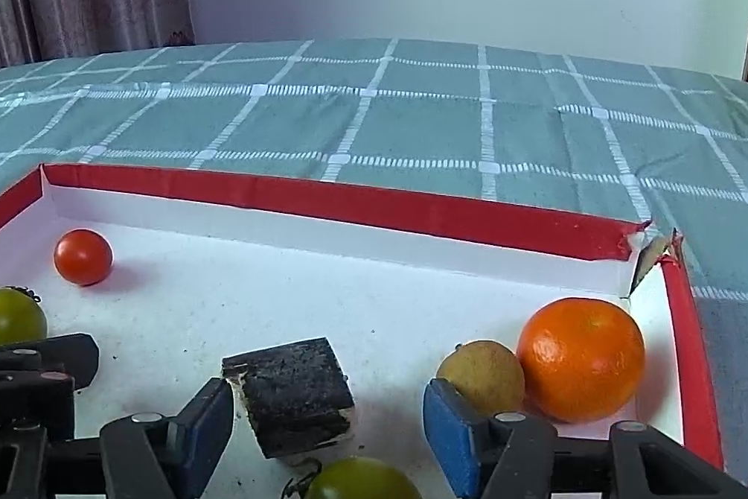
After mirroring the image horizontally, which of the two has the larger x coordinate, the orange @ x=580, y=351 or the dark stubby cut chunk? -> the dark stubby cut chunk
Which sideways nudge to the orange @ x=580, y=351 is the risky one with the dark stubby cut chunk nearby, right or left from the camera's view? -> left
